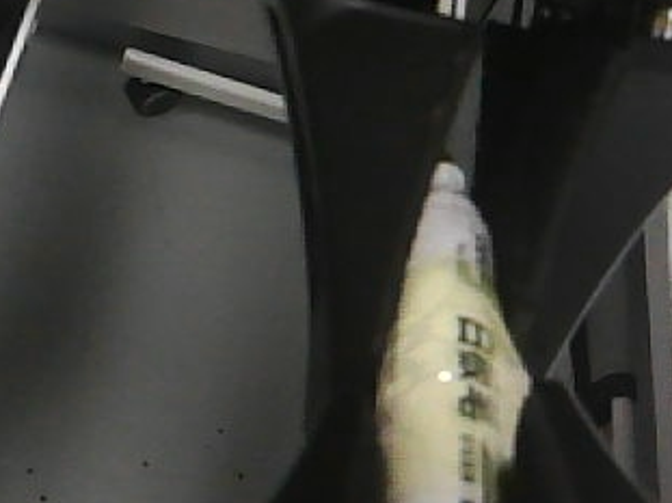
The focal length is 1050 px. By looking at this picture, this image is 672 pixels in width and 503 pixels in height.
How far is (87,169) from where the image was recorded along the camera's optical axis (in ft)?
4.470

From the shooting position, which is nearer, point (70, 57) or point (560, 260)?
point (560, 260)

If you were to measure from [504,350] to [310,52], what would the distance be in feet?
0.143

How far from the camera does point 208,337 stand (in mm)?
1300

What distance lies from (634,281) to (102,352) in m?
0.854

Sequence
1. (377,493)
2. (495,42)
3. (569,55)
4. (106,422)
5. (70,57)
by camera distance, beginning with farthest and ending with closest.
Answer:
(70,57) > (106,422) > (495,42) > (569,55) > (377,493)

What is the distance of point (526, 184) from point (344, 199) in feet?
0.107

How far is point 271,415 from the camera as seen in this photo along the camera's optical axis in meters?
1.276

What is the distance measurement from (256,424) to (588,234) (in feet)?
3.778

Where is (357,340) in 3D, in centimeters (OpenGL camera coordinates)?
(0.3, -1.1, -13.7)

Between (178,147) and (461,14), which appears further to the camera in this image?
(178,147)

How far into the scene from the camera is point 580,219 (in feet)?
0.455

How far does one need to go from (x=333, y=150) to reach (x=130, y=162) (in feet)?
4.215

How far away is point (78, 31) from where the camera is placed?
1.403m

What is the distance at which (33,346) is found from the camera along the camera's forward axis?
1.235m

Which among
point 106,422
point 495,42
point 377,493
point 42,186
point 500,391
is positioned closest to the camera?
point 377,493

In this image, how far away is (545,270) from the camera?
5.58 inches

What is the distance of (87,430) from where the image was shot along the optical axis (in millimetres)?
1209

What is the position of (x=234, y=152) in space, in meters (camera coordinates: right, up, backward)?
(-0.135, 0.134, -1.437)

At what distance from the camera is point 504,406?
120 mm

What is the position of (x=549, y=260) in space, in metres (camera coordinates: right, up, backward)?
(0.029, -0.001, -0.141)

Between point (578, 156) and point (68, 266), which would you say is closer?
point (578, 156)

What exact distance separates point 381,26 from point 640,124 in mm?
37
